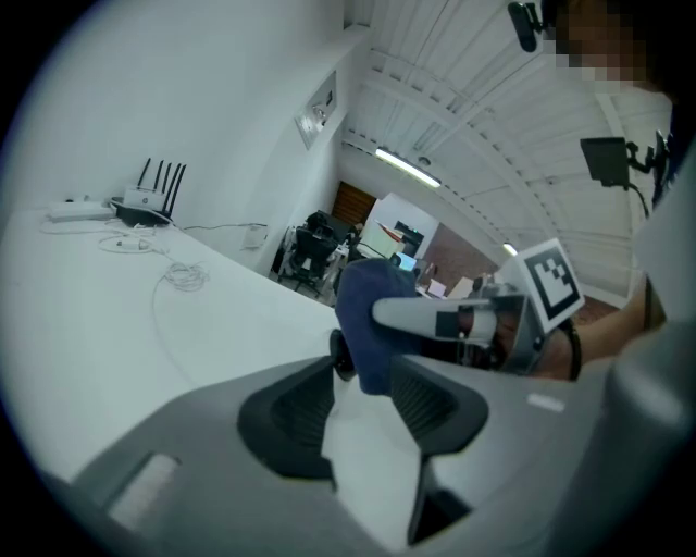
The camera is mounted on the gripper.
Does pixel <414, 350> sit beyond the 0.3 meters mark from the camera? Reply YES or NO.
NO.

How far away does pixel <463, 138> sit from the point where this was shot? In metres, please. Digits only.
1.37

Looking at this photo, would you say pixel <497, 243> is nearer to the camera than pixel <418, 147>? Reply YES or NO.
NO.

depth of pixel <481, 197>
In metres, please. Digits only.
2.54

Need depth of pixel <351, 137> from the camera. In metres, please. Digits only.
2.61

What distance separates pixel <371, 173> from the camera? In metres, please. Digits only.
3.24

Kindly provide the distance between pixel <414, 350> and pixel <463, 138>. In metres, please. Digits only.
2.42

